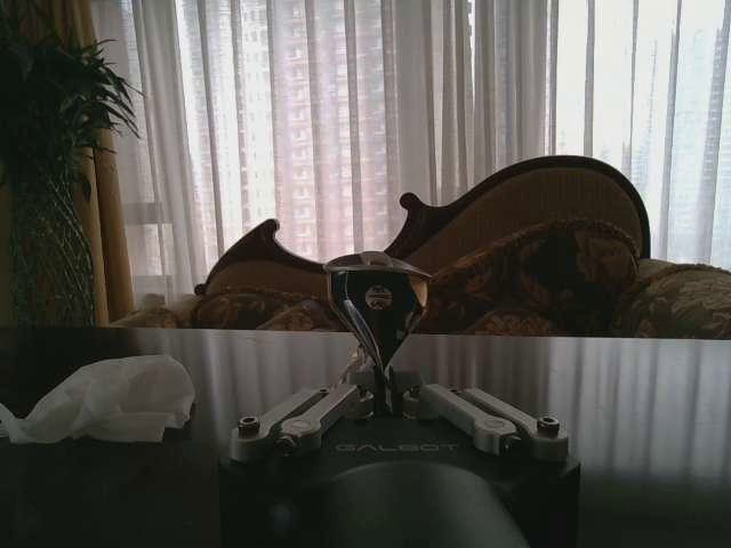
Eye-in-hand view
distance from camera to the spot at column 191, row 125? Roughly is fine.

238 centimetres

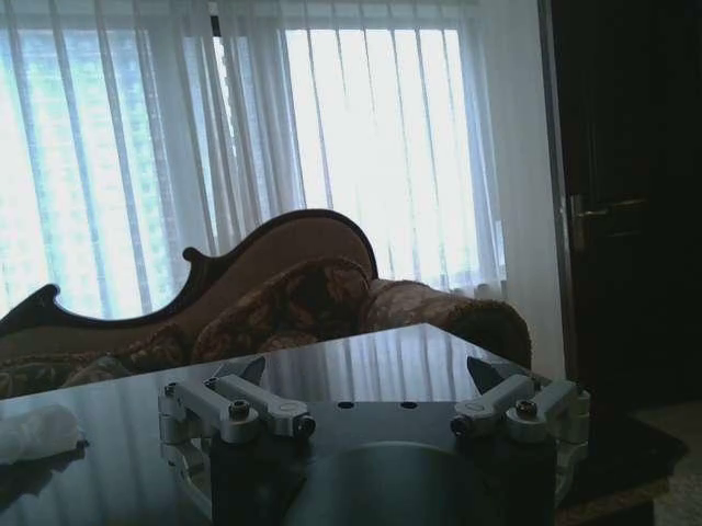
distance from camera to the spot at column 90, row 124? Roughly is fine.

220 centimetres

